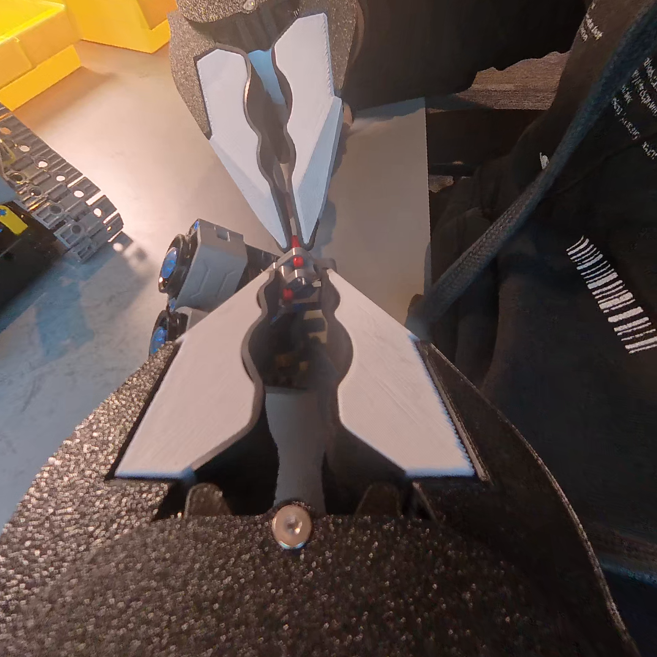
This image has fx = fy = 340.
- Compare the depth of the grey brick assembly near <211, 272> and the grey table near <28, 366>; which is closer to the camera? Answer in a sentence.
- Of the grey brick assembly near <211, 272> and the grey table near <28, 366>, the one in front from the camera's view is the grey brick assembly.
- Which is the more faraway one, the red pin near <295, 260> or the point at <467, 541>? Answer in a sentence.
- Of the red pin near <295, 260> and the point at <467, 541>, the more distant from the viewpoint is the red pin near <295, 260>.
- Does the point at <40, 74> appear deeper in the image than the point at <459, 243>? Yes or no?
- yes
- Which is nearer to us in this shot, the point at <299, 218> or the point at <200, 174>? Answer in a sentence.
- Comparing the point at <299, 218> and the point at <200, 174>, the smaller distance from the camera belongs to the point at <299, 218>.
